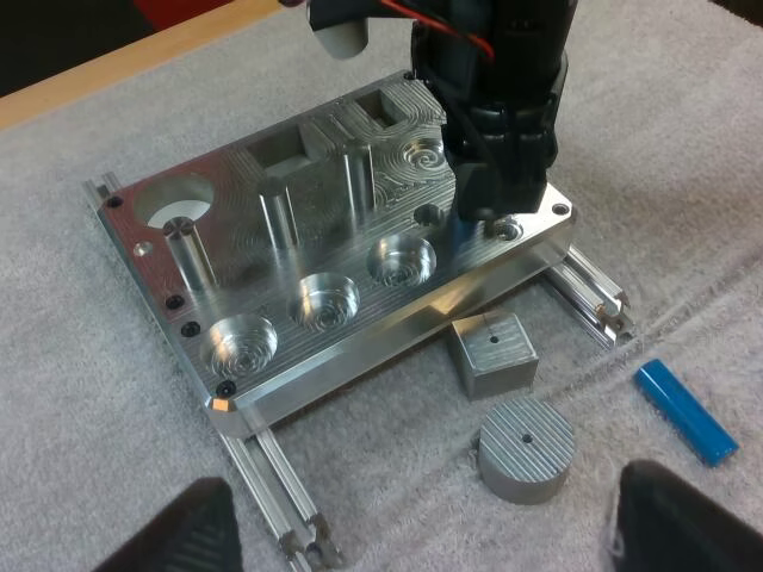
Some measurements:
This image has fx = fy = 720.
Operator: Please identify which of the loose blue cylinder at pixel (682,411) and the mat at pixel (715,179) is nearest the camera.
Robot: The loose blue cylinder is closer to the camera.
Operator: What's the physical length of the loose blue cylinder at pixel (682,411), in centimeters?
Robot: Probably 6.5 cm.
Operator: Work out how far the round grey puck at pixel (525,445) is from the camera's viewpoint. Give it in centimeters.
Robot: The depth is 37.9 cm.
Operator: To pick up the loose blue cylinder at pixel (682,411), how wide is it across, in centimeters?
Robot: About 1.8 cm.
